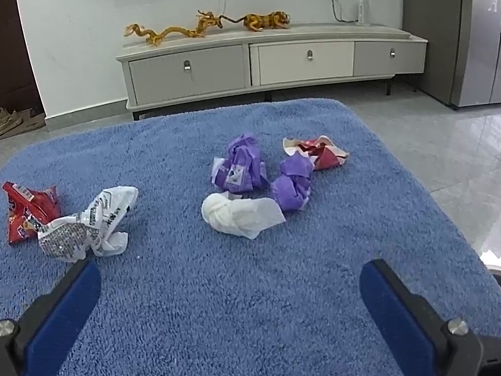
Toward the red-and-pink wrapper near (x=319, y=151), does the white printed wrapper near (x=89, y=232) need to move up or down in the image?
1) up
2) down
1)
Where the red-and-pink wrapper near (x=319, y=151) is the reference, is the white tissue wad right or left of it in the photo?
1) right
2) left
2)
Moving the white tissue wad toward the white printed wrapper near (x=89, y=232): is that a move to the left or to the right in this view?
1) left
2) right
1)
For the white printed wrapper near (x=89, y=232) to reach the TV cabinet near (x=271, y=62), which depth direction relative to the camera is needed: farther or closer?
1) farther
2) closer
1)
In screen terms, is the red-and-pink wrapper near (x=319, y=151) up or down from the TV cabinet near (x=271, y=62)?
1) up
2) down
2)
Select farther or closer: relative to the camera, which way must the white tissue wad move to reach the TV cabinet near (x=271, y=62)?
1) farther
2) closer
1)
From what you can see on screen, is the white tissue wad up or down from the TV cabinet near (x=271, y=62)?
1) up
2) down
2)
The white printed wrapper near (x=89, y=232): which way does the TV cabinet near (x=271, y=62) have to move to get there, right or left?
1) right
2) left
2)
